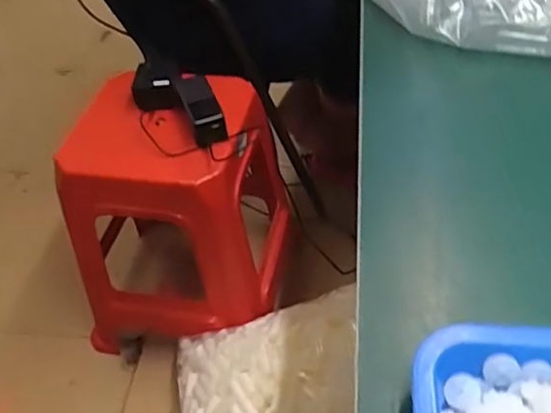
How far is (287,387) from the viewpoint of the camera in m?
0.94

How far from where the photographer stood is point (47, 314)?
1965mm

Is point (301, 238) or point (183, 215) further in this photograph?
point (301, 238)

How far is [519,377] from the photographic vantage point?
0.36 meters

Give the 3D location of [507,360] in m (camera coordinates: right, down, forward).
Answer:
(0.140, 0.092, 0.361)

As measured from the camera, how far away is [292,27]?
4.256 feet

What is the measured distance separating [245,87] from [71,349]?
0.69 meters

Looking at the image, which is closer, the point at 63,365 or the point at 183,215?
the point at 183,215

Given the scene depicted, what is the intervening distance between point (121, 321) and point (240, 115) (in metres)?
0.46

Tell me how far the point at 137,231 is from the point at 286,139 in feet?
1.56

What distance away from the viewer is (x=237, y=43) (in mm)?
1310

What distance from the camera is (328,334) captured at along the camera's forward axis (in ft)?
3.16

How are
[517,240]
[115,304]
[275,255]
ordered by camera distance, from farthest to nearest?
[275,255], [115,304], [517,240]

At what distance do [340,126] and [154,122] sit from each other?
0.67 metres

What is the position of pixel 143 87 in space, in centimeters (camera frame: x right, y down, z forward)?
(-23.5, -21.1, 106.6)

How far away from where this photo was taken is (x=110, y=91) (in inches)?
43.79

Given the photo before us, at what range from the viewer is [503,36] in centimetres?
62.5

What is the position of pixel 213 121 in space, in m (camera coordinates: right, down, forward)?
(-0.100, -0.136, 0.963)

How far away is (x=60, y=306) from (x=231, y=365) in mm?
1151

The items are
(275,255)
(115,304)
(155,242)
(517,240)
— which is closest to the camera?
(517,240)

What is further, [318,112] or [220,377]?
[318,112]

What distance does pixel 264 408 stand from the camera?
3.059ft

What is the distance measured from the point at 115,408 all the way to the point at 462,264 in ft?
2.76
